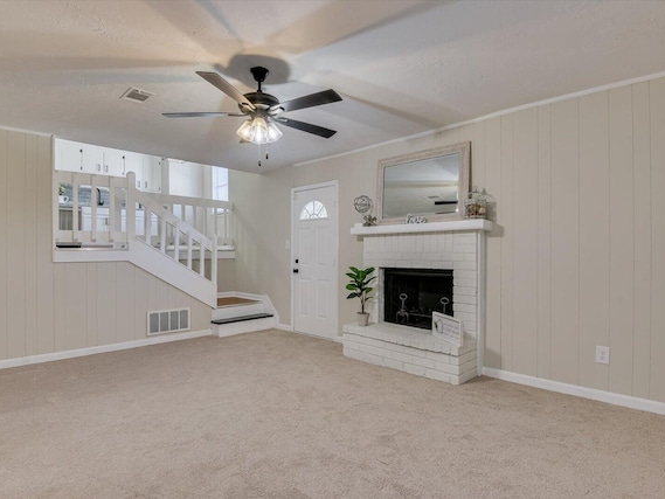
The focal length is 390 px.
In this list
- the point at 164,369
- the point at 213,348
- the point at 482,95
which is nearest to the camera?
the point at 482,95

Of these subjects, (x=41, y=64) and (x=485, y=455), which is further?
(x=41, y=64)

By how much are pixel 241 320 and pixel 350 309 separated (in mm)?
1650

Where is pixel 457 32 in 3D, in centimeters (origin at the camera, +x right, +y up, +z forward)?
(71, 123, 219)

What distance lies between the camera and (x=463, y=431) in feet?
7.96

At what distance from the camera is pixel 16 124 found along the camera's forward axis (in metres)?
3.74

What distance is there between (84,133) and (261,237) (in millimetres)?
2750

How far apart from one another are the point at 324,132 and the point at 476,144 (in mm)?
1614

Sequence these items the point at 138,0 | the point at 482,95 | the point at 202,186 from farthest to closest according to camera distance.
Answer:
1. the point at 202,186
2. the point at 482,95
3. the point at 138,0

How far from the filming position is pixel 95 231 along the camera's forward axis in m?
4.37

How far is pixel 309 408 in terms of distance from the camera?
2796mm

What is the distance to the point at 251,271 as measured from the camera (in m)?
6.29

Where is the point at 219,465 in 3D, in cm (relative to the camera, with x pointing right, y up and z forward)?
(-60, -114, 204)

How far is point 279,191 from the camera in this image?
578 cm

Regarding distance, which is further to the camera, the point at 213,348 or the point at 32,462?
the point at 213,348

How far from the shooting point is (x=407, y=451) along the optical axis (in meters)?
2.18

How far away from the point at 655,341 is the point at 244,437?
291cm

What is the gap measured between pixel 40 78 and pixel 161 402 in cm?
251

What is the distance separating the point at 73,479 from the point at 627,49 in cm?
395

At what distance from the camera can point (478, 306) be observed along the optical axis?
357 cm

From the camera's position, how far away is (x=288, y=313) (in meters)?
5.63

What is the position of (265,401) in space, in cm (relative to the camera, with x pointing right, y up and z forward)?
(-51, -115, 292)

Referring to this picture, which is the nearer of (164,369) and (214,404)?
(214,404)
